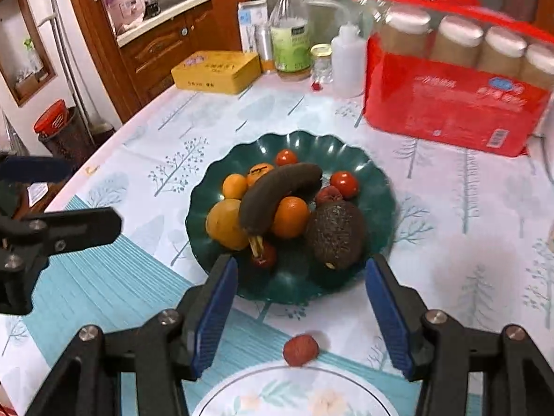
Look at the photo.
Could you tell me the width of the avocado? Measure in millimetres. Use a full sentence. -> Width-wise, the avocado comes in at 58 millimeters.
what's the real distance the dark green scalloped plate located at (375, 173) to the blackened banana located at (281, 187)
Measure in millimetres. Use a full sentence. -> The distance separating the dark green scalloped plate and the blackened banana is roughly 120 millimeters.
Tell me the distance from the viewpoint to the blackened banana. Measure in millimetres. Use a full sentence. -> The blackened banana appears at a camera distance of 297 millimeters.
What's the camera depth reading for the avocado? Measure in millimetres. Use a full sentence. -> The avocado has a depth from the camera of 255 millimeters.
